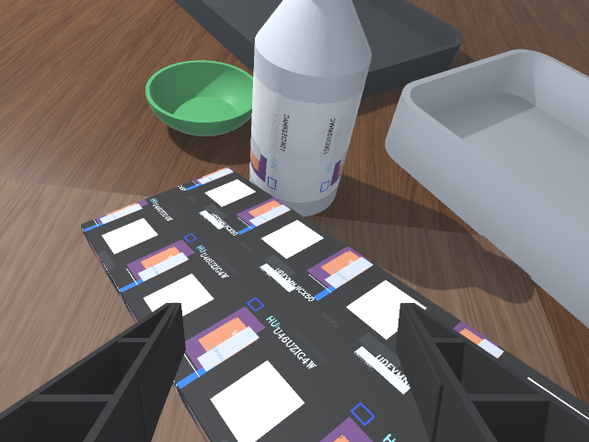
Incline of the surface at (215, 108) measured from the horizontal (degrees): 0 degrees
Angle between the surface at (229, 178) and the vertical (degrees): 73 degrees
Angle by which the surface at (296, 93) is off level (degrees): 90 degrees
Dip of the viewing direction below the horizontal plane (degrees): 48 degrees
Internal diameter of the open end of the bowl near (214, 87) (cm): 8 cm
